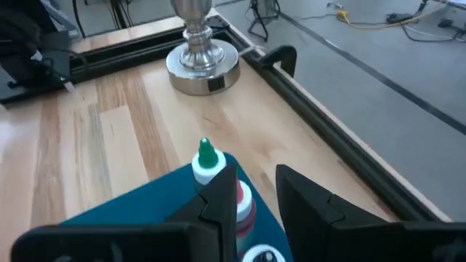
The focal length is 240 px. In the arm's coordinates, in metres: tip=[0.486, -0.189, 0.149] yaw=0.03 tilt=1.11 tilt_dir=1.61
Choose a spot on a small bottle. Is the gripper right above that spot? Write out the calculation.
Small bottle: pixel (209, 160)
Spot straight below the gripper: (249, 236)
Error right in the image ≈ -0.029 m
Error up in the image ≈ 0.045 m
Image right, in the arm's axes = (cos(yaw), sin(yaw)) = (cos(0.03), sin(0.03)) = (1.000, 0.030)
Image up, in the arm's axes = (-sin(yaw), cos(yaw)) = (-0.030, 1.000)
Move = error right · image right + error up · image up = -0.029 · (1.000, 0.030) + 0.045 · (-0.030, 1.000) = (-0.030, 0.044) m
Target = tip + move = (0.486, -0.189) + (-0.030, 0.044) = (0.456, -0.145) m
Length of the move = √((-0.030)² + 0.044²) = 0.053 m
Lined up (within 0.02 m)? 0.053 ≥ 0.02, so no
